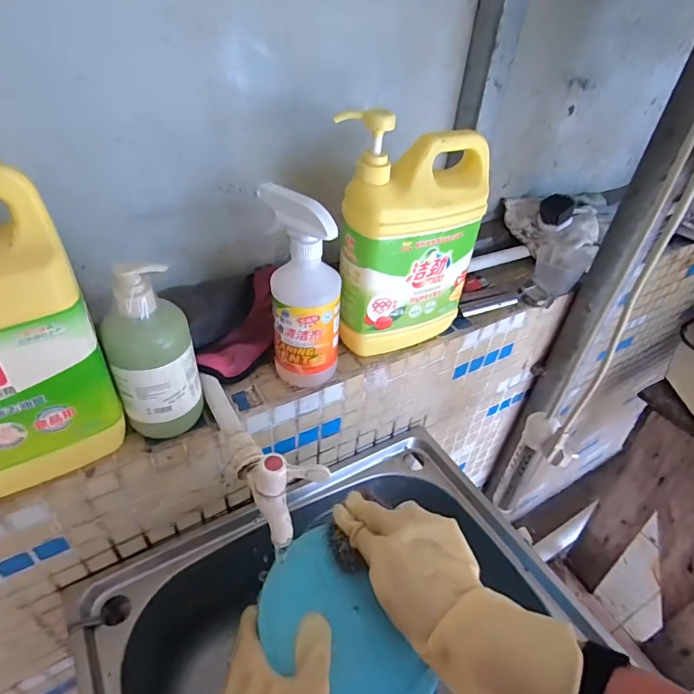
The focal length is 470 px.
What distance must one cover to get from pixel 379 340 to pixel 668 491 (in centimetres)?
91.6

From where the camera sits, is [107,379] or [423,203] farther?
[423,203]

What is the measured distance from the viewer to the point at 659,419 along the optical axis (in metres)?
1.006

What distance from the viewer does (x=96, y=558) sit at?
1.681 ft

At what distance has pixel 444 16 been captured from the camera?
527mm

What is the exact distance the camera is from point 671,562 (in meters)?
1.108

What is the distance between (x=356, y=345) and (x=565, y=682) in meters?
0.361

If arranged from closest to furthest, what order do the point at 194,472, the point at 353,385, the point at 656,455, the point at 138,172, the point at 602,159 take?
the point at 138,172, the point at 194,472, the point at 353,385, the point at 602,159, the point at 656,455

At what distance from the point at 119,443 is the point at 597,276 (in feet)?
2.217

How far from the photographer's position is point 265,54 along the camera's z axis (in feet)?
1.513

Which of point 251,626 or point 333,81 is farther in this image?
point 333,81

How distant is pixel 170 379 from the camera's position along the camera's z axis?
0.426 metres

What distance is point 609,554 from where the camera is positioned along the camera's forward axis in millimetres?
1269

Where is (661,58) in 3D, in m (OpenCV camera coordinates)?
(0.508, -0.466, 0.761)

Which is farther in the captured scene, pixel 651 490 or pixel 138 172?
pixel 651 490

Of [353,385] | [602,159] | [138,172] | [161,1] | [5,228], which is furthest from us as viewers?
[602,159]

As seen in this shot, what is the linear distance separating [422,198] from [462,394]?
1.263 ft

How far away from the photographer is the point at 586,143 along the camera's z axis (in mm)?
832

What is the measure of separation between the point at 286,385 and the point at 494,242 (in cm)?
43.5

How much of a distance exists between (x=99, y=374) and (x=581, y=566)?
4.877 ft

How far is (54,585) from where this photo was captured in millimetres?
493

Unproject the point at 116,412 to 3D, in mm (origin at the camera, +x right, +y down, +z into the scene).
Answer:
(-208, 59, 425)

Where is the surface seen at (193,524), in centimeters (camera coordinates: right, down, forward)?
(-18.7, 21.6, 57.4)
